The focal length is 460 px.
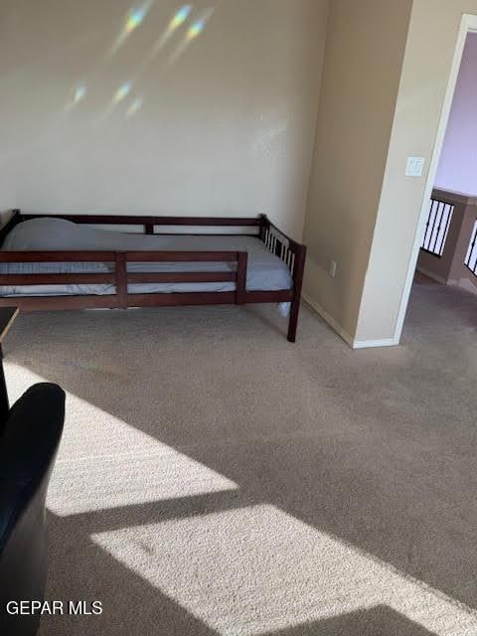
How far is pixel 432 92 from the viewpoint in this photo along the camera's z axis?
260 centimetres

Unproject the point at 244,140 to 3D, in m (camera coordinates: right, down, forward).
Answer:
(0.05, -1.41, 3.65)

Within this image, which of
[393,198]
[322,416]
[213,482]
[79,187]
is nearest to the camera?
[213,482]

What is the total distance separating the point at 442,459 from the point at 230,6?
3.26 meters

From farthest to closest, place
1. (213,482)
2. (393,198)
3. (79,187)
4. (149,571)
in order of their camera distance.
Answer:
(79,187)
(393,198)
(213,482)
(149,571)

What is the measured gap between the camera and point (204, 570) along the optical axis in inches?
59.7

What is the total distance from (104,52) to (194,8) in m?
0.70

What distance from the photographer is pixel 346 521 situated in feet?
5.72

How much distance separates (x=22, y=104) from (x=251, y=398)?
2.65 metres

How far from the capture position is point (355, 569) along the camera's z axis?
1.55 m

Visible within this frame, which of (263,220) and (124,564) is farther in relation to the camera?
(263,220)

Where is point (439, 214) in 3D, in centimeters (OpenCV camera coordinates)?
(211, -109, 480)

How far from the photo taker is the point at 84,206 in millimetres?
3607

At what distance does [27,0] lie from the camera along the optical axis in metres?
3.03

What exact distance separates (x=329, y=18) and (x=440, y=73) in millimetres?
1281

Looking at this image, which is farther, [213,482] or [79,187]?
[79,187]

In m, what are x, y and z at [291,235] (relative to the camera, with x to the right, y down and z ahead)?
(0.47, -0.73, 4.03)

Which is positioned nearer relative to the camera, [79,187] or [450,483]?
[450,483]

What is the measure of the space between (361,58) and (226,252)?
5.11 feet

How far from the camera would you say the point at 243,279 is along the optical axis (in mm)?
2939

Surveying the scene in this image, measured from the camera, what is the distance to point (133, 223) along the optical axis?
3646mm

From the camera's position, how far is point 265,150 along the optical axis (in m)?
3.71

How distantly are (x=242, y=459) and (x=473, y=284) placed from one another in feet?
11.4
